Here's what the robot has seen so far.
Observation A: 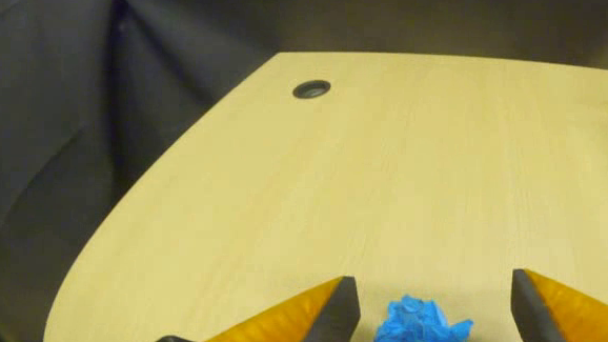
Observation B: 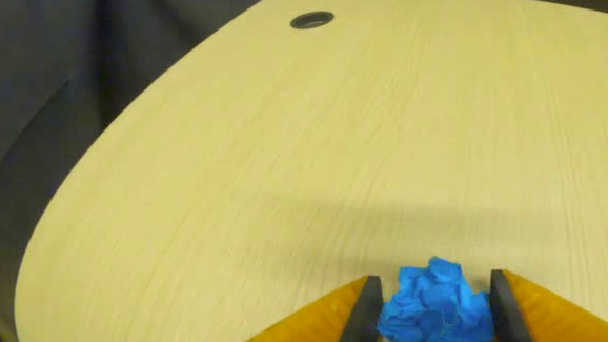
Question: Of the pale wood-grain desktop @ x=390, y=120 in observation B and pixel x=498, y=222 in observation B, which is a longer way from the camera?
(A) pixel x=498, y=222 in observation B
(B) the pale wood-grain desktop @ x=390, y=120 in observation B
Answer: (B)

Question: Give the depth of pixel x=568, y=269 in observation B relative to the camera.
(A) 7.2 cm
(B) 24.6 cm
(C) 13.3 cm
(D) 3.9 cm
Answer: (C)

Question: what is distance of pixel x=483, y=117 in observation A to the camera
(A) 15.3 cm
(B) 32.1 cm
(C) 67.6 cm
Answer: (B)

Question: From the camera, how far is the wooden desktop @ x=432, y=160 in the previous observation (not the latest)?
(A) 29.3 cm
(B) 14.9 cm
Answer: (A)

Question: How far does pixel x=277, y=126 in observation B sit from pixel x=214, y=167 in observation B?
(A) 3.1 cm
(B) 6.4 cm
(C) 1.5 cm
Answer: (B)

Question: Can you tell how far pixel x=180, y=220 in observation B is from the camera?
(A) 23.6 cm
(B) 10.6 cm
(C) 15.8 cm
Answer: (A)

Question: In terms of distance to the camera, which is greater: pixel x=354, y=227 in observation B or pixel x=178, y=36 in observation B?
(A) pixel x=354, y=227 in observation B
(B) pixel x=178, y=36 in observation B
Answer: (B)

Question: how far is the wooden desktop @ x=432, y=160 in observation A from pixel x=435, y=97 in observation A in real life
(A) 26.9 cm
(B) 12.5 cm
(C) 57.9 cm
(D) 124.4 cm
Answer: (B)

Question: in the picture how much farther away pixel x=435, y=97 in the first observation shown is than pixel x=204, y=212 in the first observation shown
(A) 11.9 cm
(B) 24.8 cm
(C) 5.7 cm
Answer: (C)

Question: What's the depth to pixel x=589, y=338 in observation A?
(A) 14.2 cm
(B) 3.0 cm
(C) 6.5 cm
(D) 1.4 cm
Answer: (C)

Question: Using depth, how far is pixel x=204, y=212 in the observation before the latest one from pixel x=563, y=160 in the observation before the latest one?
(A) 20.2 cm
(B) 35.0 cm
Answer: (B)

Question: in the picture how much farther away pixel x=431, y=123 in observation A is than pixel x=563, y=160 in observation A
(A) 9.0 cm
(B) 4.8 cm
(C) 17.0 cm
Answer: (A)

